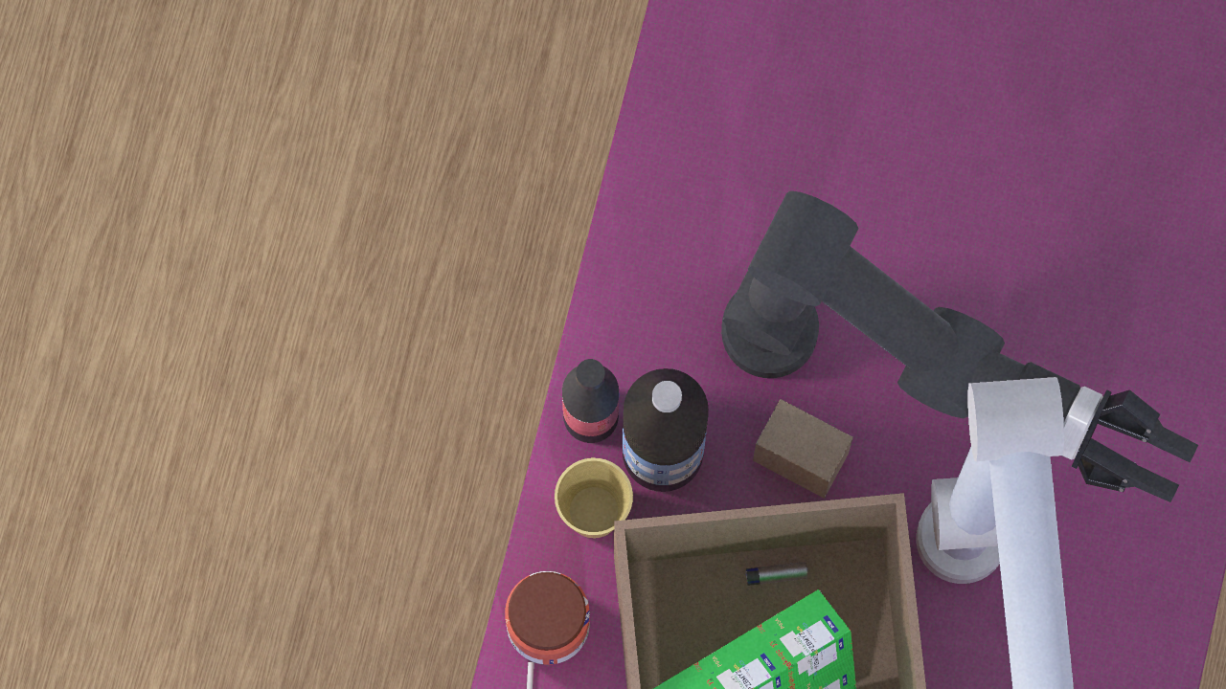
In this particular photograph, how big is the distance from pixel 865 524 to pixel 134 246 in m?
1.332

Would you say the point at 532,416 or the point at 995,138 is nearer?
the point at 995,138

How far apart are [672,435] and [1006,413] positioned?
53.5 cm

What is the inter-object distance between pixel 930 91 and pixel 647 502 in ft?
1.825

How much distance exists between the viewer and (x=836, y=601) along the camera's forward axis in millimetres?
4822

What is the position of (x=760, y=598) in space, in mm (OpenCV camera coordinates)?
(159, 273, 4822)

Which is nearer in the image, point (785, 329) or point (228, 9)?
point (785, 329)

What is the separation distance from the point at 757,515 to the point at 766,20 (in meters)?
0.633

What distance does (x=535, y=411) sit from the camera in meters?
5.651

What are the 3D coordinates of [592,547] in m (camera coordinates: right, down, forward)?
(-0.022, 0.219, 4.836)

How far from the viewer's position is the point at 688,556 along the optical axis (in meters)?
4.828

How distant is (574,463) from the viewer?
15.619 feet

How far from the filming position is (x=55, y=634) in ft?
18.342

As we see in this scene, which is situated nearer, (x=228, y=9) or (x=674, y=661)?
(x=674, y=661)

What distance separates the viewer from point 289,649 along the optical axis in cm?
558.8

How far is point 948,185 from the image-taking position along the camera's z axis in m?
4.921

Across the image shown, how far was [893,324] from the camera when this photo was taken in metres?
4.511
